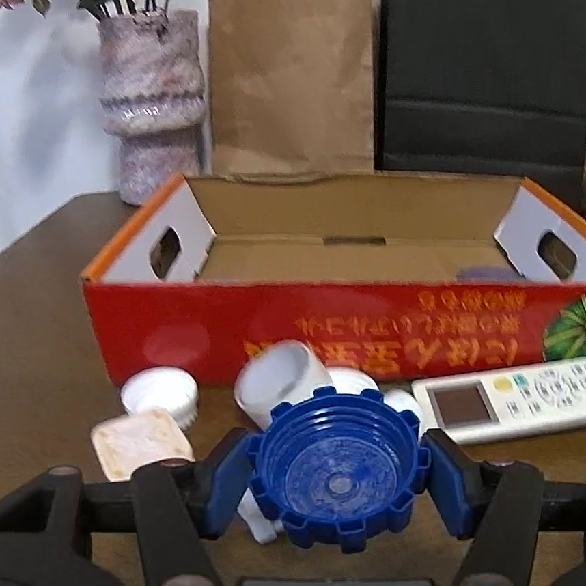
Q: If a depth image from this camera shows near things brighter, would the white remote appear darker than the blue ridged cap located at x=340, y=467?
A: Yes
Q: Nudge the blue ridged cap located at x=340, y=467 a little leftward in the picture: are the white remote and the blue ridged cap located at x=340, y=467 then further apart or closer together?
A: Further apart
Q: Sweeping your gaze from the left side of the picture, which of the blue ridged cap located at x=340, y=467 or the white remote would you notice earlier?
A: The blue ridged cap
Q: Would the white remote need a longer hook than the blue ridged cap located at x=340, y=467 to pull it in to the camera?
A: Yes
